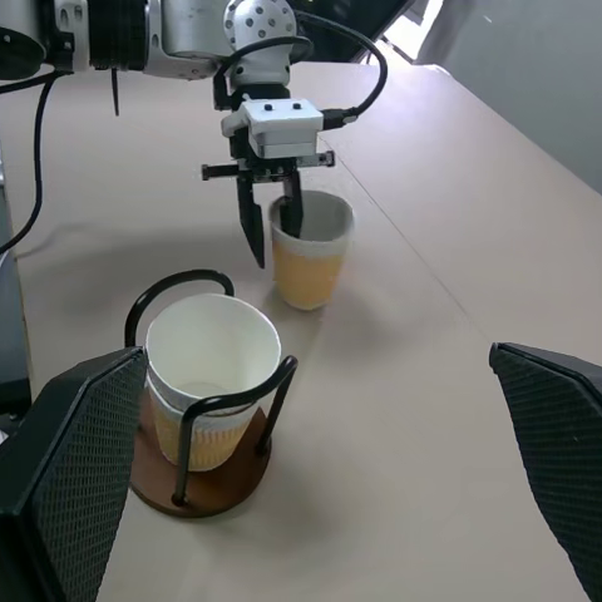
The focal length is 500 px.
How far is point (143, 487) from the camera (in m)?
0.31
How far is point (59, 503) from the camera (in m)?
0.06
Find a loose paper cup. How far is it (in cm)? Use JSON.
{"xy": [310, 248], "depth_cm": 39.4}
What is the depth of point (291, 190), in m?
0.40
